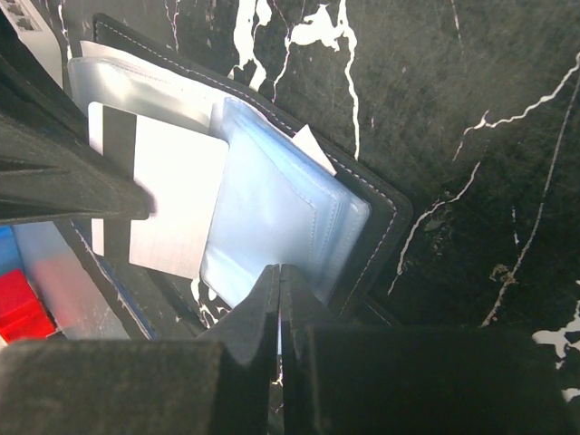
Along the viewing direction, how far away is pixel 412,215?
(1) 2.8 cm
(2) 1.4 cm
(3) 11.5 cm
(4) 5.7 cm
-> (3) 11.5 cm
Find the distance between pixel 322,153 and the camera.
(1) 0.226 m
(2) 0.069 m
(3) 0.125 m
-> (3) 0.125 m
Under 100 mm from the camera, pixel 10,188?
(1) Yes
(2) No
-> (2) No
